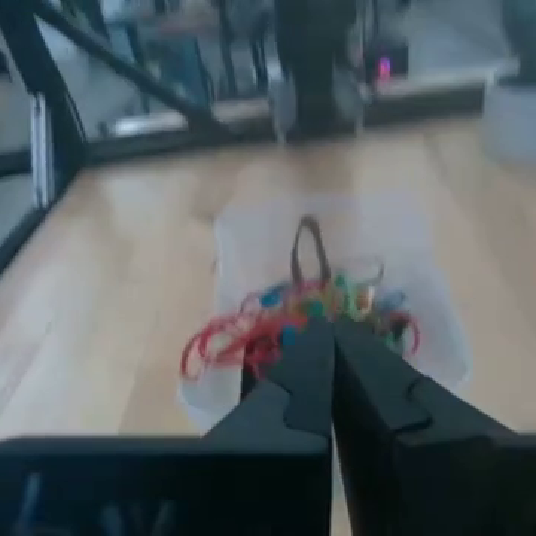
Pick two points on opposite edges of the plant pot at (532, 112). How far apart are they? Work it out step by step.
True size ≈ 8.0 cm
Edge pixels: (533, 87), (533, 163)
Apparent size = 163 - 87 = 76 px
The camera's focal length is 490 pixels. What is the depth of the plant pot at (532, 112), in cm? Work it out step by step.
Depth = focal length × true size / apparent size = 490 × 8.0 / 76 = 51.6 cm
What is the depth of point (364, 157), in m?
0.60
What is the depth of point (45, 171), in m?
0.64
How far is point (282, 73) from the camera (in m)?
0.63
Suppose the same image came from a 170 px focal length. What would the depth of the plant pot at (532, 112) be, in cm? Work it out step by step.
Depth = focal length × true size / apparent size = 170 × 8.0 / 76 = 17.9 cm
